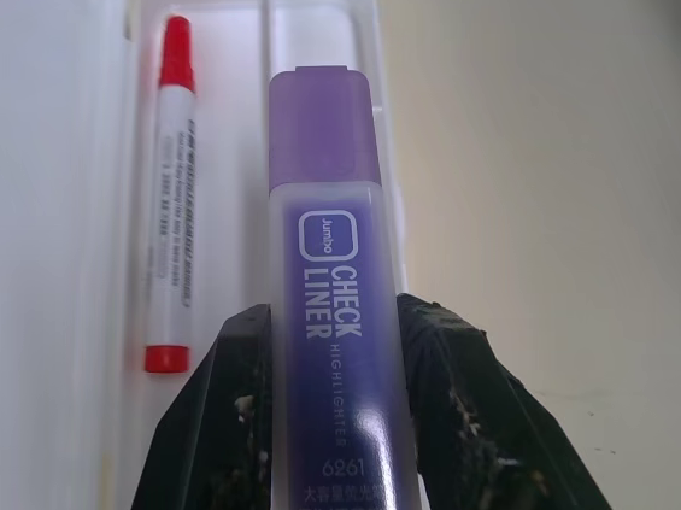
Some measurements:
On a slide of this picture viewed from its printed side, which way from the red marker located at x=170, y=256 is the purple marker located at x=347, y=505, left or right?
right

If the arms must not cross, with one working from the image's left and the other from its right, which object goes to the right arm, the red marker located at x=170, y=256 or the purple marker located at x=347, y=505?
the purple marker

